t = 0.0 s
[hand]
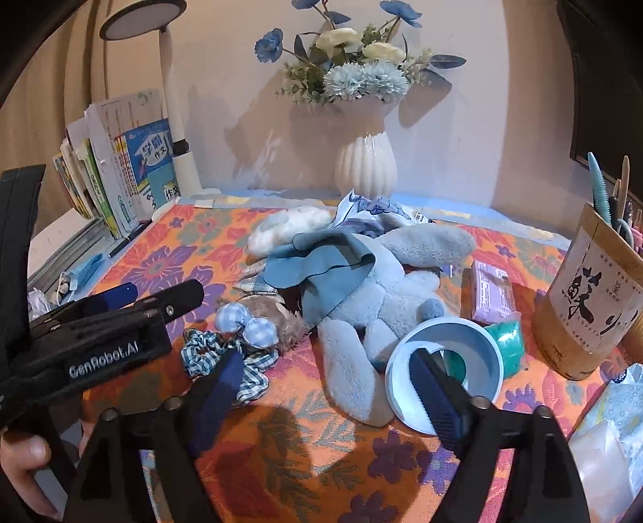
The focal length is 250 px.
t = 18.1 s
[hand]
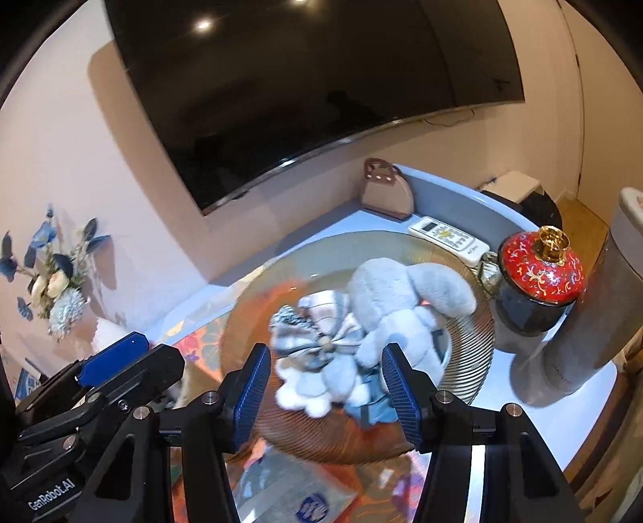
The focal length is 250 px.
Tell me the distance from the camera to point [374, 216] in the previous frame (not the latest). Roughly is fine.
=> 23 cm
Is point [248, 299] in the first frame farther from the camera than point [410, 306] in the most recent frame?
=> No
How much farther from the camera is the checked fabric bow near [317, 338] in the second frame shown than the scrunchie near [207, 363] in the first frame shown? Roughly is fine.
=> 7 cm
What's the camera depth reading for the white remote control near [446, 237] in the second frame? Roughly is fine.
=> 34 cm
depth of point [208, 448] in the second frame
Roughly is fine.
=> 5 cm
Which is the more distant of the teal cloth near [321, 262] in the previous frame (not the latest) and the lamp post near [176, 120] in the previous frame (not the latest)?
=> The lamp post
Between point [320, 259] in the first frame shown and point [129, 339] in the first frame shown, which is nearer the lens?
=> Point [129, 339] in the first frame shown
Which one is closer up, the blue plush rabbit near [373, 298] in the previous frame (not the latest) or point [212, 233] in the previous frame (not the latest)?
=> The blue plush rabbit near [373, 298] in the previous frame (not the latest)
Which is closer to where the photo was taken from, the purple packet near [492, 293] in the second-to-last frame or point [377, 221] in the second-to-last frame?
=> The purple packet near [492, 293] in the second-to-last frame
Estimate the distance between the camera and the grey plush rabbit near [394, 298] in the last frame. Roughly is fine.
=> 21 cm
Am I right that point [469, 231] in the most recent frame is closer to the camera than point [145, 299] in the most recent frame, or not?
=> Yes
